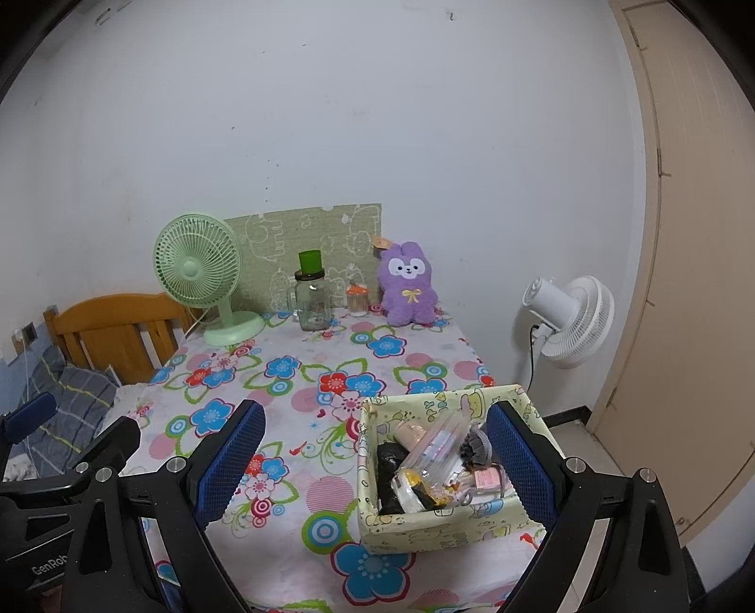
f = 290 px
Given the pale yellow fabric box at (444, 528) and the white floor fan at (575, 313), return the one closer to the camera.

pale yellow fabric box

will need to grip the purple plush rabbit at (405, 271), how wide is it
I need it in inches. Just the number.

4.6

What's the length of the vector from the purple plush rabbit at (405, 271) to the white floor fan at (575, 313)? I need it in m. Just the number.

0.493

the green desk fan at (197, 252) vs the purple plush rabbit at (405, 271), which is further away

purple plush rabbit

